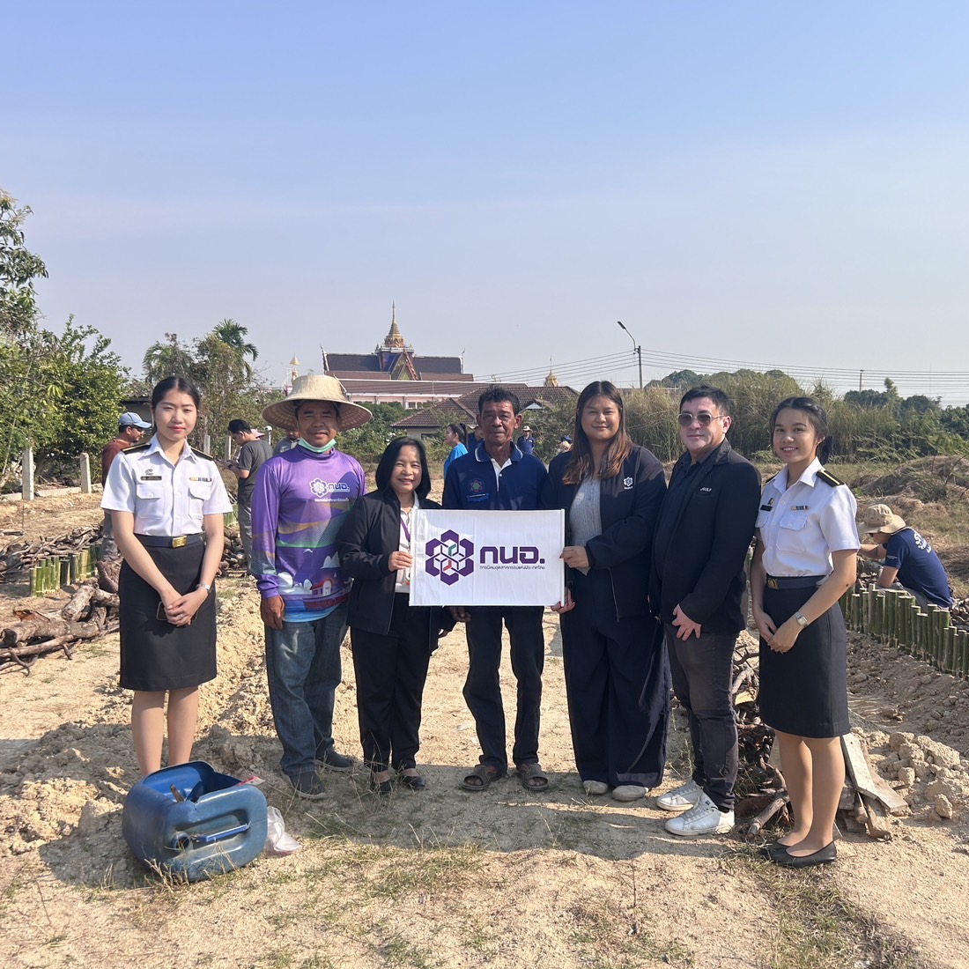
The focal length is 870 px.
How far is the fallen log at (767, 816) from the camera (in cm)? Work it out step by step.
Edges: (786, 792), (746, 837)
True span ≈ 26.8 cm
Apparent span = √((786 - 746)² + (837 - 792)²) = 60 px
Depth = focal length · true span / apparent span = 870 · 26.8 / 60 = 388.6 cm
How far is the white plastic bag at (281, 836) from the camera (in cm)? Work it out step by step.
Edges: (275, 807), (275, 856)
True span ≈ 20.8 cm
Apparent span = 856 - 807 = 49 px
Depth = focal length · true span / apparent span = 870 · 20.8 / 49 = 369.3 cm
